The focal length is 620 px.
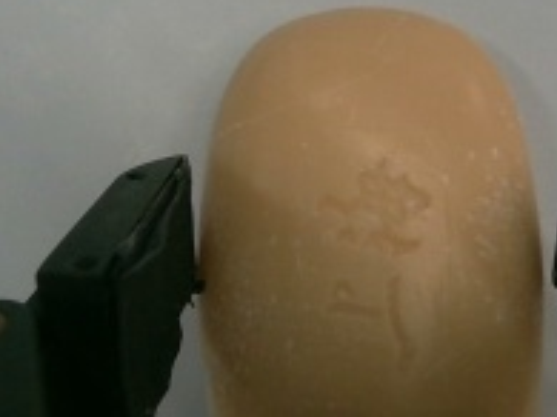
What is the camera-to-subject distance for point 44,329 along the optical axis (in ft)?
0.229

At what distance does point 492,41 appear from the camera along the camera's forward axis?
0.126 m

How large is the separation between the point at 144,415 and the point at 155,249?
0.76 inches

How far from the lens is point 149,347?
0.252 ft

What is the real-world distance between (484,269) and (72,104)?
0.093m

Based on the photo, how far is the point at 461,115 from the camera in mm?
81

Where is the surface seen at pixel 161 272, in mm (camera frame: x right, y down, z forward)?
(-14, 8, 79)

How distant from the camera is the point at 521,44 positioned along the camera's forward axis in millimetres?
125

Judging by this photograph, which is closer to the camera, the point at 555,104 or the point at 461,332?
the point at 461,332

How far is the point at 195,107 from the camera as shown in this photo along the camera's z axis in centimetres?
13.0

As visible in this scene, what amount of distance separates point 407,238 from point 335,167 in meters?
0.013

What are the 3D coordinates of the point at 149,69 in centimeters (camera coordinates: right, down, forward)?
(-2.7, -2.9, 13.2)

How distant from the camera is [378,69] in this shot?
3.23 inches

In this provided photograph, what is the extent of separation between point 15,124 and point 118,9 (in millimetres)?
32

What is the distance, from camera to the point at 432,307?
2.97 inches

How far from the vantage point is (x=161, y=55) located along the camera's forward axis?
13.2cm

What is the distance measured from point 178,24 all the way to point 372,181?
0.074 metres

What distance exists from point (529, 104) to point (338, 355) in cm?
7.6

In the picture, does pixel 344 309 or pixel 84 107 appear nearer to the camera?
pixel 344 309

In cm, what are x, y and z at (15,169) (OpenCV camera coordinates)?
(-5.4, -0.8, 13.2)

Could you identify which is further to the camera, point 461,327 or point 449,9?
point 449,9
